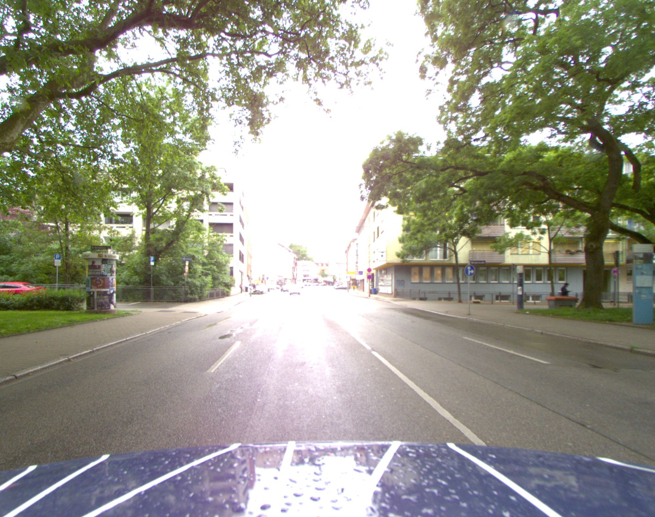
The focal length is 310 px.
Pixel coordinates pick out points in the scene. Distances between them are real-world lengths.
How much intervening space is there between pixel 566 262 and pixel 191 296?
39.2 metres

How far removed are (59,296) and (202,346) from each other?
42.5 ft

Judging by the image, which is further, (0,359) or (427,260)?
(427,260)

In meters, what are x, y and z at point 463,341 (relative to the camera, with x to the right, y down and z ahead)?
(3.91, 2.46, 9.41)

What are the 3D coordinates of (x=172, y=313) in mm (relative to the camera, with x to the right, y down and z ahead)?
(-8417, 2976, 15634)

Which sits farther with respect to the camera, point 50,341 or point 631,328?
point 631,328

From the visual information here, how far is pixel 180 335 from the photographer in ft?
31.7

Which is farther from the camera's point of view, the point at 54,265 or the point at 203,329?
the point at 54,265

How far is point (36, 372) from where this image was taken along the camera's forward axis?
5.16 m

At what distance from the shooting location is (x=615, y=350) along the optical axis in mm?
8707

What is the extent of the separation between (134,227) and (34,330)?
33.1m

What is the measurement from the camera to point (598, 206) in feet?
52.8

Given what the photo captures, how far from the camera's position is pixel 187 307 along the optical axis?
2013 centimetres

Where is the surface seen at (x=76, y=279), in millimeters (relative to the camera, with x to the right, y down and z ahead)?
(-23285, 1906, 26070)

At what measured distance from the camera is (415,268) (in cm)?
3619

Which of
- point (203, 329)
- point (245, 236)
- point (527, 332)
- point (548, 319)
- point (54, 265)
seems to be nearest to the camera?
point (203, 329)

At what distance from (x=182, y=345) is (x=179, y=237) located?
61.9 feet

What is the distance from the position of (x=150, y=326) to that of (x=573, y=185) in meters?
25.7

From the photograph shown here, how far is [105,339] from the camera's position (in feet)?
27.5

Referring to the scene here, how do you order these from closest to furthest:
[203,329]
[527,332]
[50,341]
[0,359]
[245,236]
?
[0,359]
[50,341]
[203,329]
[527,332]
[245,236]

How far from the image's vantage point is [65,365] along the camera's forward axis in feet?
18.8

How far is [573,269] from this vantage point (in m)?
38.7

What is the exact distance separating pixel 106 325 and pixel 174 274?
46.3 ft
